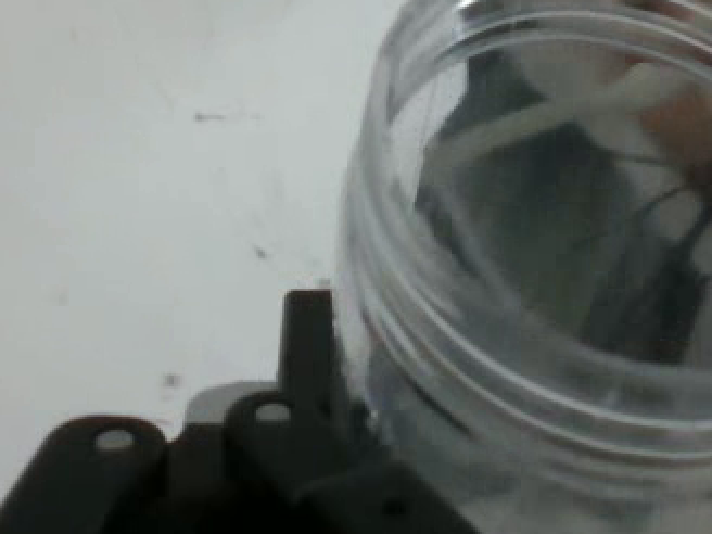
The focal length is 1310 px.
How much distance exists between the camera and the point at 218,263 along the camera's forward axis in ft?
1.957

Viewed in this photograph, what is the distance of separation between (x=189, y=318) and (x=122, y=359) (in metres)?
0.048

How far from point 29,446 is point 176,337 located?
0.097 m

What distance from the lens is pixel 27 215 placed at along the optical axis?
1.694 ft

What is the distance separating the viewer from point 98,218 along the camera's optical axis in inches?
21.54

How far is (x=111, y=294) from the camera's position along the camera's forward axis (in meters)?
0.538

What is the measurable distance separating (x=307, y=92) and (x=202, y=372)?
20.2 centimetres

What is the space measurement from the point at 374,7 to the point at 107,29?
0.243 meters

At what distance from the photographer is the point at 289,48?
70.6 centimetres

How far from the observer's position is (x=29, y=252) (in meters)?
0.511

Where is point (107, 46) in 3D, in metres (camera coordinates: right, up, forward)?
(-0.112, 0.100, 0.587)

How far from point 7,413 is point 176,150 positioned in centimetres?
16.9

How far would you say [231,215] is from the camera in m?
0.617

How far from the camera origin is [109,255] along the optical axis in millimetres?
545

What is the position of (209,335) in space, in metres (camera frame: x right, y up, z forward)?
(-0.064, -0.030, 0.576)

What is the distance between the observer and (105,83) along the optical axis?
1.895ft

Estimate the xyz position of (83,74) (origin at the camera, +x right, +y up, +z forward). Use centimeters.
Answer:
(-12.0, 8.4, 57.0)
